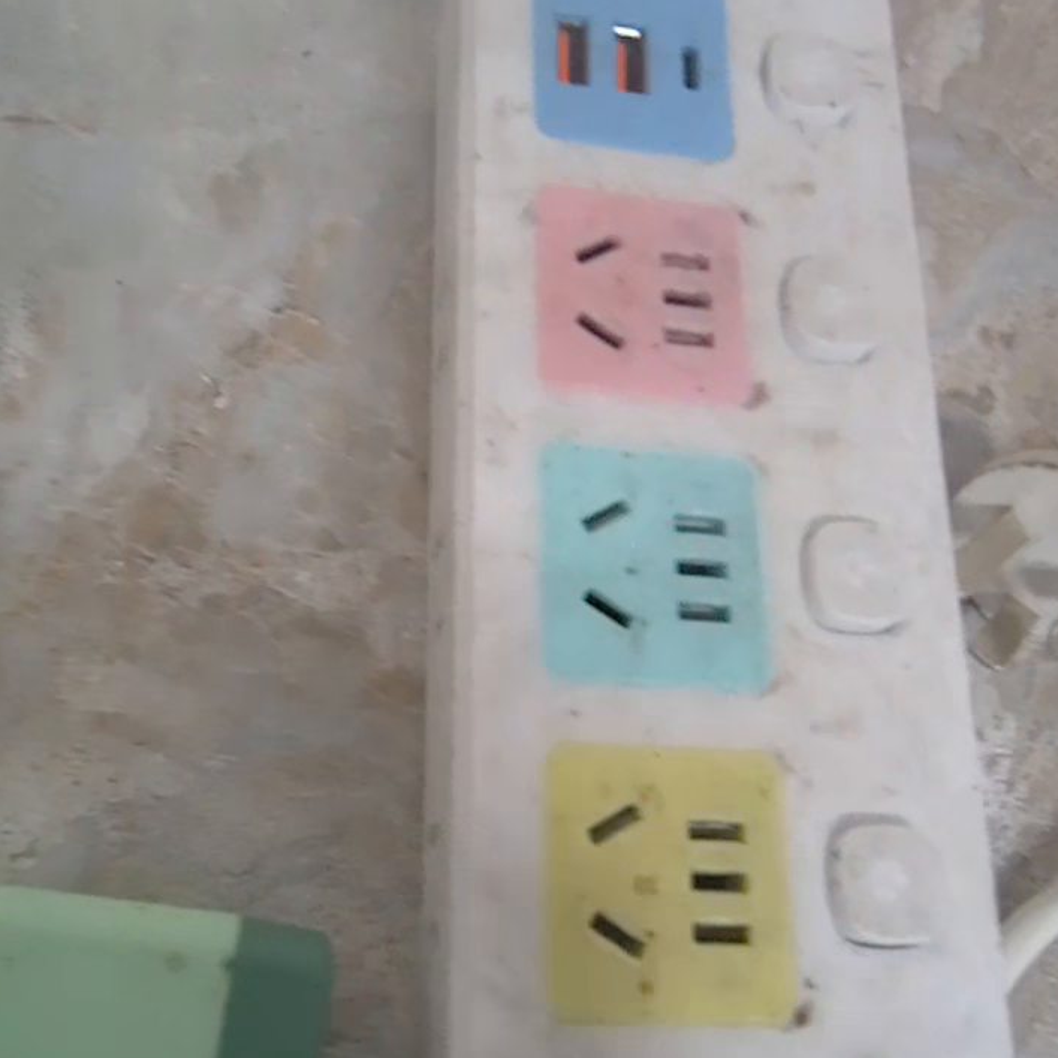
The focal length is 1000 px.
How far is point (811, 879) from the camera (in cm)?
13.8
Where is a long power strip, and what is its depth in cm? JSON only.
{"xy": [713, 897], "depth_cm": 13.5}
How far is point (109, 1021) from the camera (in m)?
0.12
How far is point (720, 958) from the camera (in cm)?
13.3
